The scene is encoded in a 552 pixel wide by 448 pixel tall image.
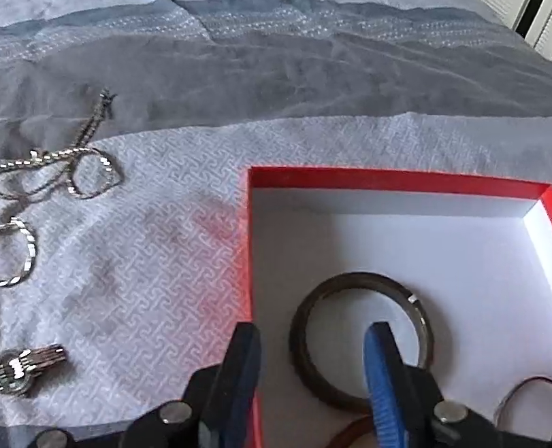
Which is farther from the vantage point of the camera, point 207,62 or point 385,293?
point 207,62

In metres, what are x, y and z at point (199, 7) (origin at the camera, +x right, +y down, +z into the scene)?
(-0.089, -0.239, 0.416)

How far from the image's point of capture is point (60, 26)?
0.374m

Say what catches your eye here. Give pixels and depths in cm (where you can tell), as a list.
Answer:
- chain (60, 168)
- silver bracelet (7, 253)
- clip (25, 368): 17.2 cm

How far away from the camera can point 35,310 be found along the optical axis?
0.628ft

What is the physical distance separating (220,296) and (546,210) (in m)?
0.220

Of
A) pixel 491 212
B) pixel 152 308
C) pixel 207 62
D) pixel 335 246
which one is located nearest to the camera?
pixel 152 308

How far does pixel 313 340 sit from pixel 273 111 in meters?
0.173

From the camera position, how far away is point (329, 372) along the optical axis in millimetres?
192

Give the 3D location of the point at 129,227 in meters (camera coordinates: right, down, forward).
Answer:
(-0.083, 0.002, 0.226)

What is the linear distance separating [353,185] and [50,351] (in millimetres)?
184

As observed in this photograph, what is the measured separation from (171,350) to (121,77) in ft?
0.768

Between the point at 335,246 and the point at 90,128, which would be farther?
the point at 90,128

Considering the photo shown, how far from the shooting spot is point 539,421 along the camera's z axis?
18.2 cm

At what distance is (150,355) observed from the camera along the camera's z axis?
186mm

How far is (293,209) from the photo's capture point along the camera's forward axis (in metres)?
0.238

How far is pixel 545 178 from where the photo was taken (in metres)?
0.298

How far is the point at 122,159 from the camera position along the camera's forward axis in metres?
0.257
